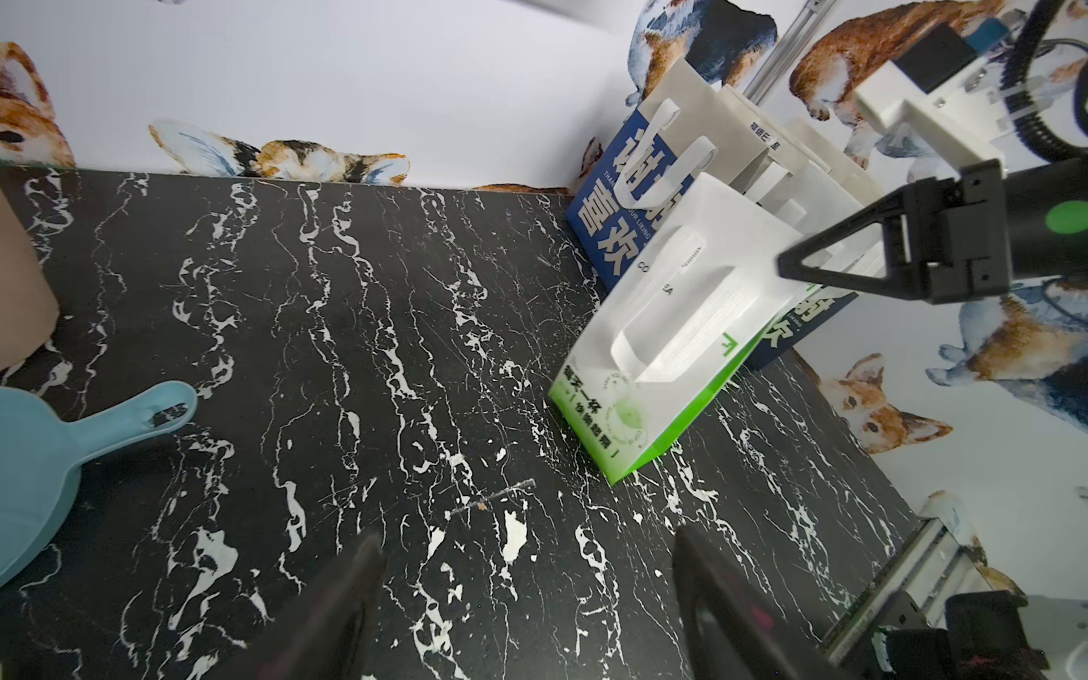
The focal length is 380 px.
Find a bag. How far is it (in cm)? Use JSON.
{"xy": [681, 319], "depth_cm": 31.0}
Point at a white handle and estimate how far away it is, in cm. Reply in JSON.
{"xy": [697, 157], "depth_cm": 47.2}
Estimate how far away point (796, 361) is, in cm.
71.7
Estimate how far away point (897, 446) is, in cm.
65.5
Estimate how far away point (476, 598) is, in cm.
32.3
